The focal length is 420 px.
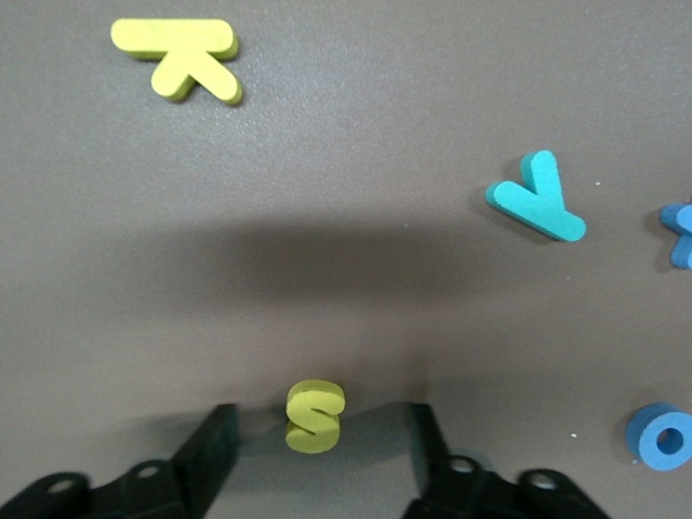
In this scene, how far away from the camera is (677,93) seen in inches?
5.55

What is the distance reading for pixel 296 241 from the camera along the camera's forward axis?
139 mm

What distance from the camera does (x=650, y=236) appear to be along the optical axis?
15.0 cm

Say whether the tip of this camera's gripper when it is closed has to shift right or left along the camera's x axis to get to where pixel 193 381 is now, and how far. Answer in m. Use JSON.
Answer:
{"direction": "left", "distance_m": 0.044}

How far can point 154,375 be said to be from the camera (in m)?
0.143

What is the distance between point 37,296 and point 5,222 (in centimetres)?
2.5

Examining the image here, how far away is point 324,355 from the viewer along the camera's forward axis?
147 millimetres

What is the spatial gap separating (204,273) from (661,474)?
19.5 cm

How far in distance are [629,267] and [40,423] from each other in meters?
0.215

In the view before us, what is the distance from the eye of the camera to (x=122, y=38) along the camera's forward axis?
11.7 centimetres

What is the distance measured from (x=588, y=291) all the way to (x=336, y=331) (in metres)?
0.093

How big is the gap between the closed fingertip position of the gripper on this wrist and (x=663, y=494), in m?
0.143

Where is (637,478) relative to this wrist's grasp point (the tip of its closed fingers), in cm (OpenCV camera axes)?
(12.7, 2.4, 0.4)

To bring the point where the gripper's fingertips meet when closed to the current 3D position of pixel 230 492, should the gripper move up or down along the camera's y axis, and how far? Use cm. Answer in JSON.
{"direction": "down", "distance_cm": 2.2}

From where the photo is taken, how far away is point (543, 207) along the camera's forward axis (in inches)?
5.44

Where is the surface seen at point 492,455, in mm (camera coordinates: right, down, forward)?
(55, 74, 160)

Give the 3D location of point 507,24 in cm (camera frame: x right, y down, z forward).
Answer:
(5.0, -7.6, 13.2)

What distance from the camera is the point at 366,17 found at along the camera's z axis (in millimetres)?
128

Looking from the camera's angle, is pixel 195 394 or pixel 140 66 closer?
pixel 140 66

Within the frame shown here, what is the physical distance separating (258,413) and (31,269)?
0.088 metres

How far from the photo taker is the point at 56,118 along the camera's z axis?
12.6 centimetres

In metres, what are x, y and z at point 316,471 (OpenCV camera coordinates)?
(-0.012, 0.077, 0.155)
